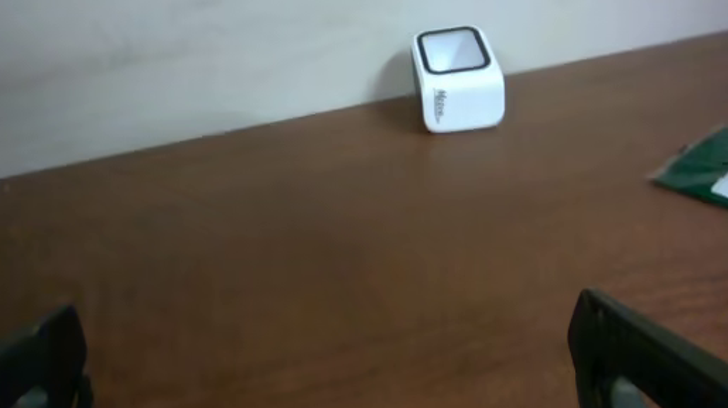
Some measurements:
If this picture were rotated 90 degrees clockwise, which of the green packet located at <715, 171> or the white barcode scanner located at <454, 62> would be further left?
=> The green packet.
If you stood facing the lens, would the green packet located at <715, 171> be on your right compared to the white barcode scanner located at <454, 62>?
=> No.
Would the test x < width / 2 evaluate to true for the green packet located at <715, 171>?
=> No.
